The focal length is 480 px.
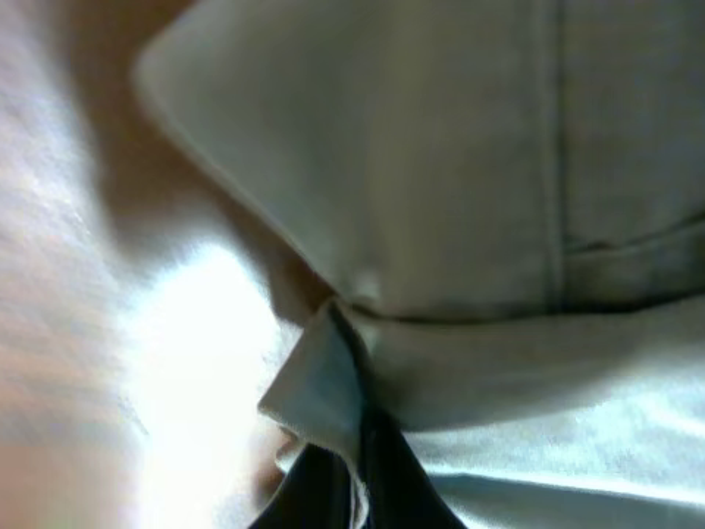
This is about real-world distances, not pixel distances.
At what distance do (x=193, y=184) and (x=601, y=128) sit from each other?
0.061m

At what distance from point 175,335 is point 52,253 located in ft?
0.081

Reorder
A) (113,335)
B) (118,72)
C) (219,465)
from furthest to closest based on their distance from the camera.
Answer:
1. (219,465)
2. (113,335)
3. (118,72)

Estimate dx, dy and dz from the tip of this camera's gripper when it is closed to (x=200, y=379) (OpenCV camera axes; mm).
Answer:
(-30, -11, 1)

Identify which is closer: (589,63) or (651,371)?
(589,63)

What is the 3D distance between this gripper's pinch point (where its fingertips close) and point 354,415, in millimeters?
13

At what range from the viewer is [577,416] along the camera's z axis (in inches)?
3.80

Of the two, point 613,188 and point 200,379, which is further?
point 200,379

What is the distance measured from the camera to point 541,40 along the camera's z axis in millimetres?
63

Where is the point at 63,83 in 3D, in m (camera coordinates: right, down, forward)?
(-0.037, -0.023, 0.061)

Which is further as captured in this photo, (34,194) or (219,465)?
(219,465)

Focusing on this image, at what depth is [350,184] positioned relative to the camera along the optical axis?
75mm

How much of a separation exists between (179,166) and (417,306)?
0.045m

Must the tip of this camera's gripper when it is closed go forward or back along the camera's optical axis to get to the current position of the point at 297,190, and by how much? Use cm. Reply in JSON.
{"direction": "back", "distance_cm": 2.1}

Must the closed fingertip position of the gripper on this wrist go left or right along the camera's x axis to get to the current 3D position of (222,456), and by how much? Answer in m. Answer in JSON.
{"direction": "left", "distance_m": 0.030}

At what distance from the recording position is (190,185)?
7.1cm

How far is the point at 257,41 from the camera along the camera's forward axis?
6.0 centimetres

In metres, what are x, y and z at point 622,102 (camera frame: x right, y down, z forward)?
(0.038, -0.023, 0.067)

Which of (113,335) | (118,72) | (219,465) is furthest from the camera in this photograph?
(219,465)

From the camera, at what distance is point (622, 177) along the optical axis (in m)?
0.072

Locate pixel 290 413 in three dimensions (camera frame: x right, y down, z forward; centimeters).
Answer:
(-1.0, 2.4, 7.7)

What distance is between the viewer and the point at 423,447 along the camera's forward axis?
9.9 cm

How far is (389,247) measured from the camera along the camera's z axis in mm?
80

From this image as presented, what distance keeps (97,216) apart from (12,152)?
0.014 meters

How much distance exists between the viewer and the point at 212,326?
8.8 cm

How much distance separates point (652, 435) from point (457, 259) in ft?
0.214

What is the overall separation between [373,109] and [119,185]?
0.128ft
